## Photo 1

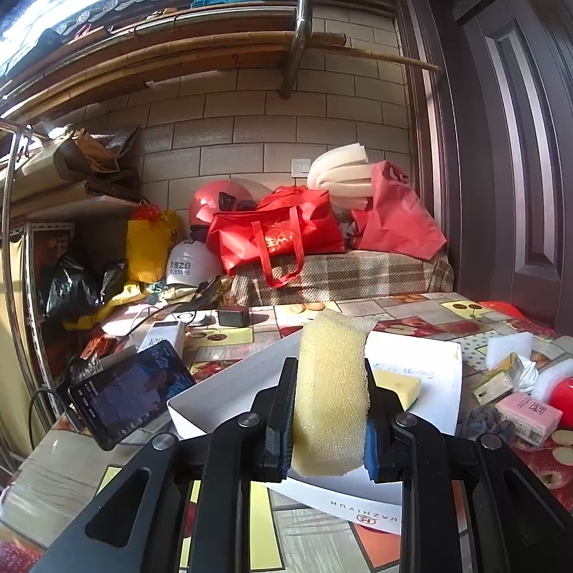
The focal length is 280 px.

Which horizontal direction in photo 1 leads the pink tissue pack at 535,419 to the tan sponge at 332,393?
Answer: left
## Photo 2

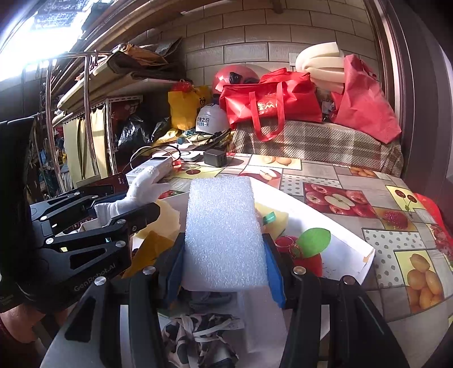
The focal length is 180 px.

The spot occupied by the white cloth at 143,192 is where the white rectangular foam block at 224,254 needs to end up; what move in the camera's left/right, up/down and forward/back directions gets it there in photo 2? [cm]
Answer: left 6.8 cm; up 4.0 cm; forward 3.0 cm
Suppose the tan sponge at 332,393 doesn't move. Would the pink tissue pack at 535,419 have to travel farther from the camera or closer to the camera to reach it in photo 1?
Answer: closer
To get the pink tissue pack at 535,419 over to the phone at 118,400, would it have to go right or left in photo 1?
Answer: left
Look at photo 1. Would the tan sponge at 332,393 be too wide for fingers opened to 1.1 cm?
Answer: yes
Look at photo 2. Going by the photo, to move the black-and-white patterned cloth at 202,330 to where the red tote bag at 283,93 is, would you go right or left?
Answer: right
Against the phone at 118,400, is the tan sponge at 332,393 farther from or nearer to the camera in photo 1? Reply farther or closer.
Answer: closer
